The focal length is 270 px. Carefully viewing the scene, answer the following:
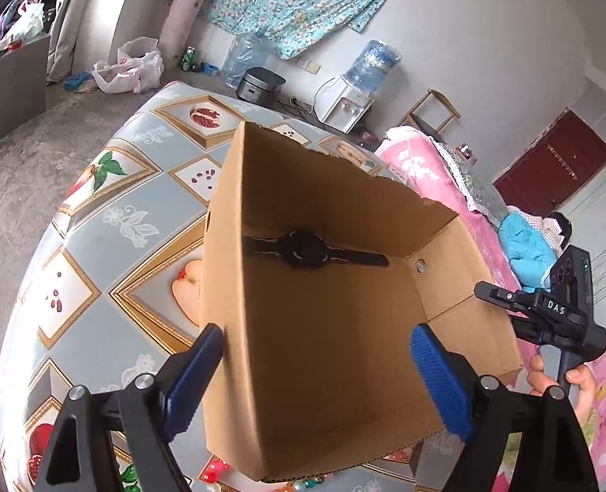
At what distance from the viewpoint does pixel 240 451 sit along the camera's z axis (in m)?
0.087

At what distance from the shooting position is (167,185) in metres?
0.246

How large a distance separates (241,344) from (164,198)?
198 millimetres

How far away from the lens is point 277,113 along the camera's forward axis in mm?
454

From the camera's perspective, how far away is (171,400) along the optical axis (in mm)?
63

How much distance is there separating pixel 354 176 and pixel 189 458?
26.4 cm

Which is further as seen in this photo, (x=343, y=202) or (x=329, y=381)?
(x=343, y=202)

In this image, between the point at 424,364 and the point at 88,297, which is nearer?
the point at 424,364

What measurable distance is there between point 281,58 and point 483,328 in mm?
1880

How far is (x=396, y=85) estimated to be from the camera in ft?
5.490

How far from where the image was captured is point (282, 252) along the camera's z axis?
0.249 metres

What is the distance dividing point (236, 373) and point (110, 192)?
220mm

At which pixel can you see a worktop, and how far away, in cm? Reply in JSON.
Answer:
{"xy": [98, 245], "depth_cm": 17.6}

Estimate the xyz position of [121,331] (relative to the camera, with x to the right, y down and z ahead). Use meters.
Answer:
(-0.133, 0.060, 0.154)

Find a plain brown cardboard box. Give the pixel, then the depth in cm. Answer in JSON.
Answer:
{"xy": [314, 357], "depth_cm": 20.9}

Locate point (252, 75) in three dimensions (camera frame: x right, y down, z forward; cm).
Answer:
(-29.3, -96.7, 126.2)

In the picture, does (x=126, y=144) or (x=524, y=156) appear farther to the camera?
(x=524, y=156)

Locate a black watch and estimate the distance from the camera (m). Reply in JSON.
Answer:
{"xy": [309, 251], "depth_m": 0.255}

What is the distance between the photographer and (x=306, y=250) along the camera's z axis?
254 millimetres

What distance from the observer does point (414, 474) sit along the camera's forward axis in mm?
179

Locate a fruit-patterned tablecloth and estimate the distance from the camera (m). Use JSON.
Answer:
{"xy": [110, 227], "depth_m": 0.190}
